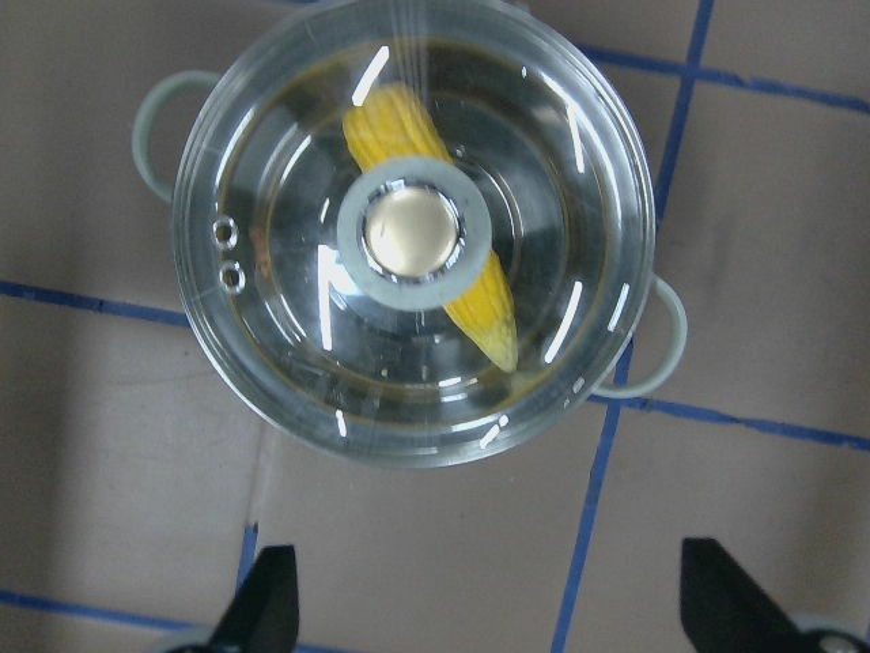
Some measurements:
Prompt: What is the projected distance from the fingertips to the corn seen at (390, 125) along the approach direction?
1: 20cm 2: 40cm 3: 10cm
Response: 1: 20cm

Prompt: How far is the corn seen at (390, 125) laterally from where the fingertips are?
1: 4cm right 2: 4cm left
Response: 2: 4cm left

Prompt: Determine, in the wrist camera frame, whether the TCP must shift up or down to point straight at the corn seen at (390, 125).
1: down 2: up
Response: 2: up

